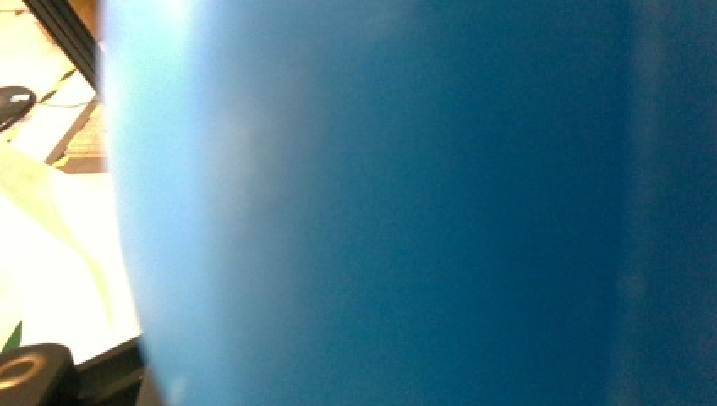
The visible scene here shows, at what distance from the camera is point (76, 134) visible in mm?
1436

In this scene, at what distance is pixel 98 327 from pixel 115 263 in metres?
0.064

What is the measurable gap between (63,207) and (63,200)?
0.010m

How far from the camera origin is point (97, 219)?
34.4 centimetres

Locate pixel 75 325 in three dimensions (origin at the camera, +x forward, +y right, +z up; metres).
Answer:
(0.273, -0.212, -0.092)

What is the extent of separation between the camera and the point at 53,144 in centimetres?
141.2

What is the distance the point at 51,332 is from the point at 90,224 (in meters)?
0.105

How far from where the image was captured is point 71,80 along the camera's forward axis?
1.734 meters

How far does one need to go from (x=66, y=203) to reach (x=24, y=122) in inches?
65.69

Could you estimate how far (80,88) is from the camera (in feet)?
5.496

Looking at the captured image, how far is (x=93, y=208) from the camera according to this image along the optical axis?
0.353 meters

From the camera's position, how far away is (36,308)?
0.266 meters

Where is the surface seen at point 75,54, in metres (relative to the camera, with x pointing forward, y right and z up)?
(1.228, -0.952, 0.496)

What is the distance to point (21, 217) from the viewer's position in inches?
10.82

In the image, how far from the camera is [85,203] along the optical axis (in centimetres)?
35.4

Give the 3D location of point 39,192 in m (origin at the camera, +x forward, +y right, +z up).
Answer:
(0.331, -0.289, 0.009)
